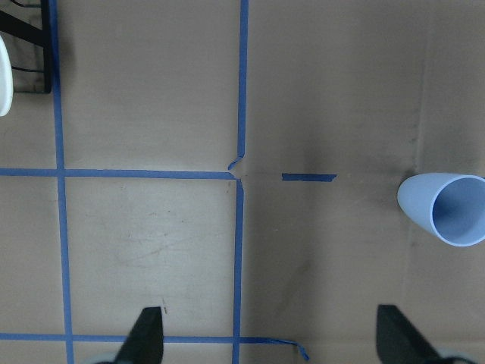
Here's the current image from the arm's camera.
[request] Could you work out how far sideways the hand must move to line up with the cup at (445, 202)? (in m)
[reply] Right by 0.252 m
[request] How far ahead, along the approach direction, is the cup at (445, 202) from the gripper fingers? (in m)
[reply] 0.303 m
